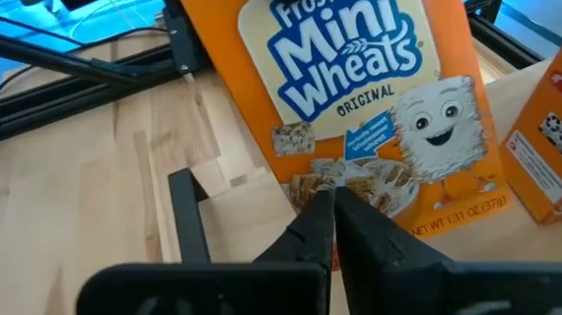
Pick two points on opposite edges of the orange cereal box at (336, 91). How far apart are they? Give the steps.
True size ≈ 8.5 cm
Edges: (243, 115), (475, 56)
Size in the image = √((475 - 243)² + (115 - 56)²) = 239 px
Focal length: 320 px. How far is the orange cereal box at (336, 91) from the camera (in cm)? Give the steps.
Distance = focal length · true size / size in the image = 320 · 8.5 / 239 = 11.4 cm
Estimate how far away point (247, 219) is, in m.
0.180
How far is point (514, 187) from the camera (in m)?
0.171
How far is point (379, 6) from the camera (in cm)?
10.1
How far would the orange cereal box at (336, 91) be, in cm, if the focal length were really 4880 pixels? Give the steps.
Distance = focal length · true size / size in the image = 4880 · 8.5 / 239 = 173.6 cm
